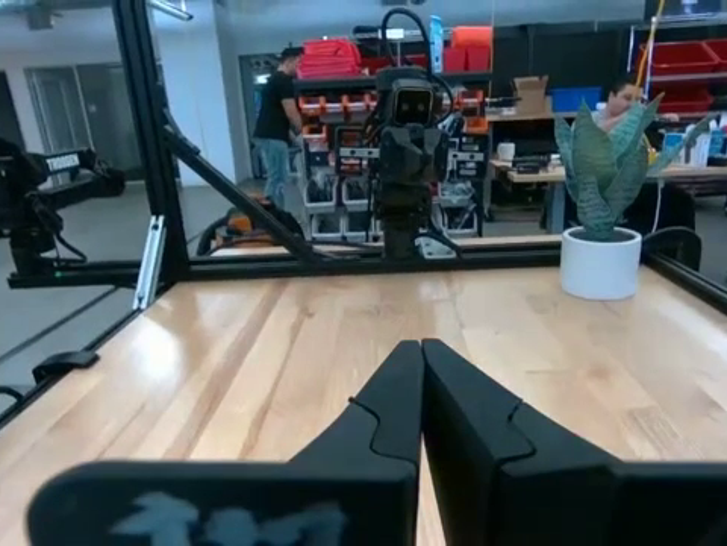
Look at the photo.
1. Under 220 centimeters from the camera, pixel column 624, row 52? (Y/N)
N
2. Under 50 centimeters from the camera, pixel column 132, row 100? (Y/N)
N
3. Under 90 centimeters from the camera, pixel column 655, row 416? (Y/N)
Y
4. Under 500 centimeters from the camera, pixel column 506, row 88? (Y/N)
Y
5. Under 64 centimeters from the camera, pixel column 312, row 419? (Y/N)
Y
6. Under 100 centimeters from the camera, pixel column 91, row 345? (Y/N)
Y
